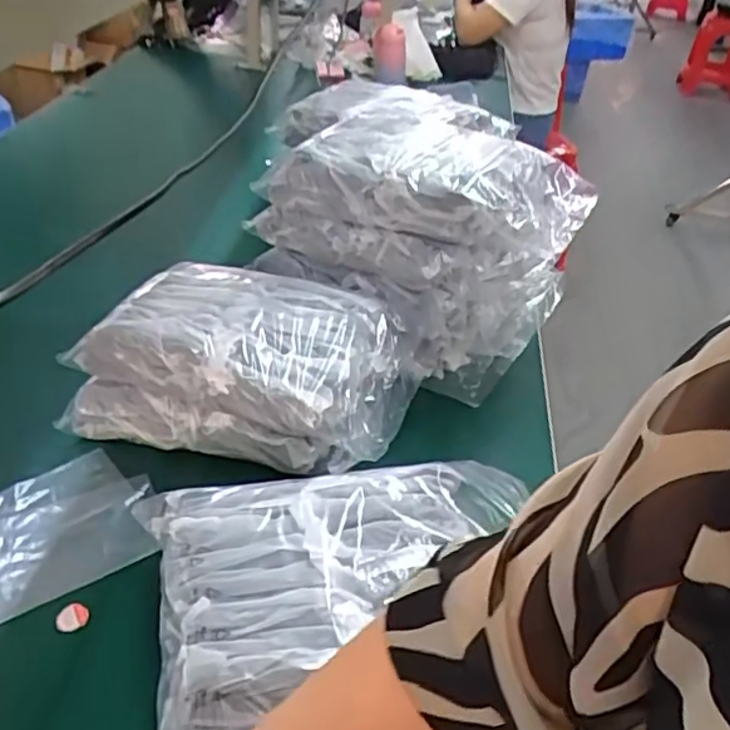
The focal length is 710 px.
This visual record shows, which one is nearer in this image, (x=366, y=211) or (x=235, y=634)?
(x=235, y=634)

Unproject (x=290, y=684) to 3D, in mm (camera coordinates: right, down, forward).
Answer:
(-51, 219, 486)

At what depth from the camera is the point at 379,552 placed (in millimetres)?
563

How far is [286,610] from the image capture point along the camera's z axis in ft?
1.689

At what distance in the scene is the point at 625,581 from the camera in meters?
0.278

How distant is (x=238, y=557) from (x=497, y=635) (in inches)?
10.58

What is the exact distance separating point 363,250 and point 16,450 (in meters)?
0.493

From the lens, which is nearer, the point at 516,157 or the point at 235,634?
the point at 235,634

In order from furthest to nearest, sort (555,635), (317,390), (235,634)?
(317,390) > (235,634) > (555,635)

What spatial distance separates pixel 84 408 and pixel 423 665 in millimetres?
506

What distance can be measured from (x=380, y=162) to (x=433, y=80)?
4.748 feet

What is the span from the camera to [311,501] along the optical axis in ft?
1.942

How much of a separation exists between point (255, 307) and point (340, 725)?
447 millimetres

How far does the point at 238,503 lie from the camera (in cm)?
59.1

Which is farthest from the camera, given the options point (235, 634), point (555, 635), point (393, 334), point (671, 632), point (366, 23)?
point (366, 23)

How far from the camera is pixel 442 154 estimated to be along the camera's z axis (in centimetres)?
75.6

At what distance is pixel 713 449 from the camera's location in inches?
9.71

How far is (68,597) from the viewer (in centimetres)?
59.5

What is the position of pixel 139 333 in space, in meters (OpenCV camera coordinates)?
(-0.217, -0.031, 0.683)

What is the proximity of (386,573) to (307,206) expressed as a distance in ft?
1.431

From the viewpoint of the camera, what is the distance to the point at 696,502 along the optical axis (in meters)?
0.254

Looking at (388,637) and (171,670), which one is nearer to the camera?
(388,637)

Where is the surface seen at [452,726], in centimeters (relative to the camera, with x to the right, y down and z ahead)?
(4.3, 18.0, 35.2)
